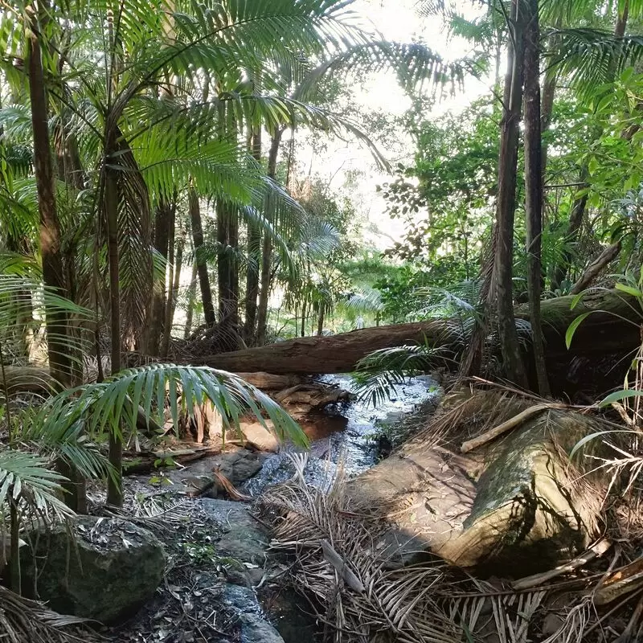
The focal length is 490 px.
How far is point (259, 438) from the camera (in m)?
4.240
